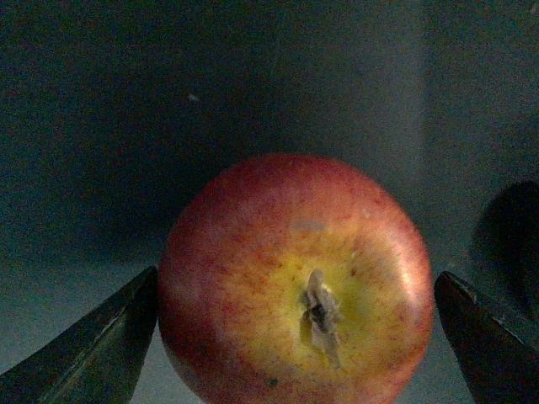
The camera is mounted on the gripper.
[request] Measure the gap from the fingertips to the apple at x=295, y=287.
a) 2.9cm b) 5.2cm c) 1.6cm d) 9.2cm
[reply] a
